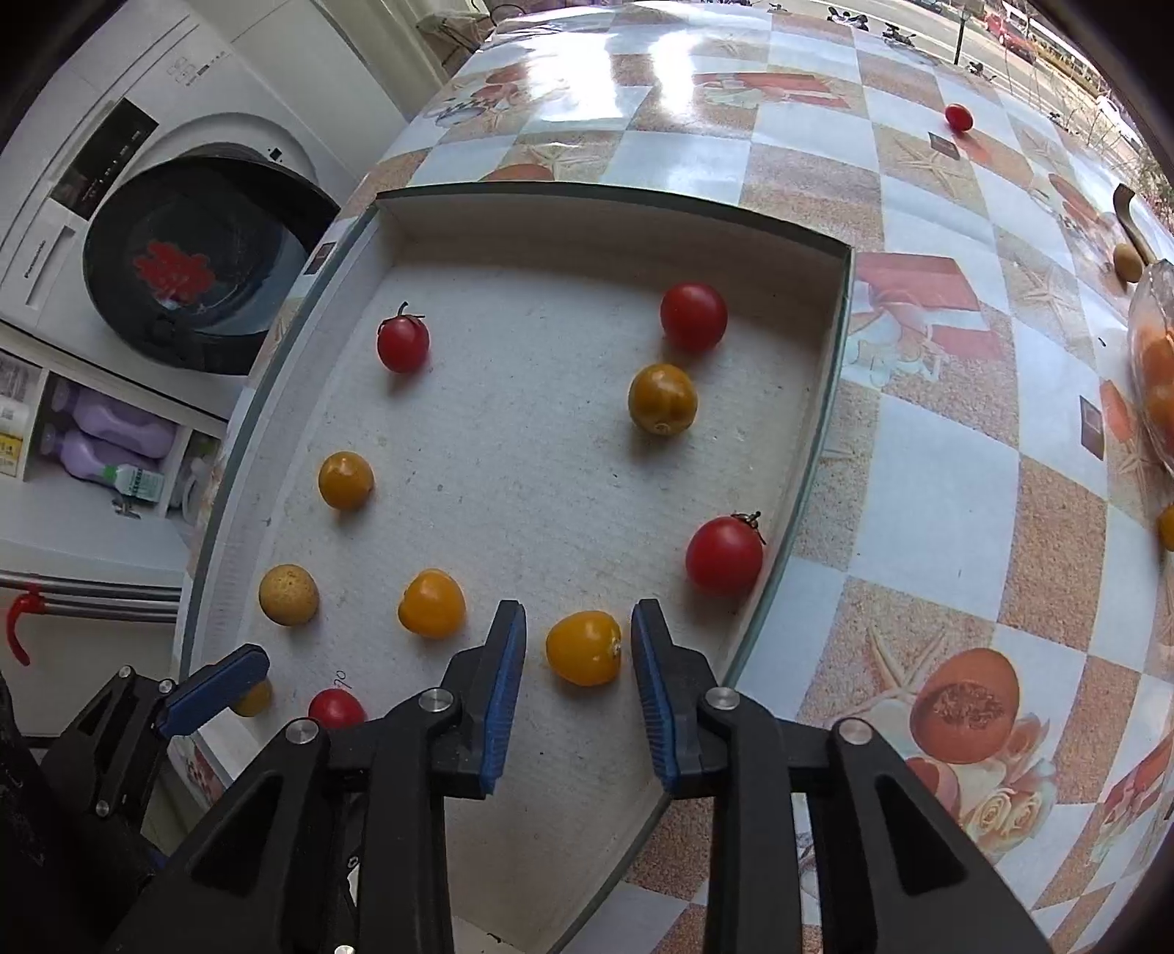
Judging by the image, which way, down or up, should the shallow white tray @ (829, 410) go to reach the yellow tomato @ (585, 646)?
1: down
2: up
-> 1
Versus the yellow tomato @ (585, 646), is the shallow white tray @ (829, 410) further right or further left in the image?
1: right
2: left
-> 1
The yellow tomato @ (585, 646) wider than 1 centimetre?
1: No
2: Yes
-> 2
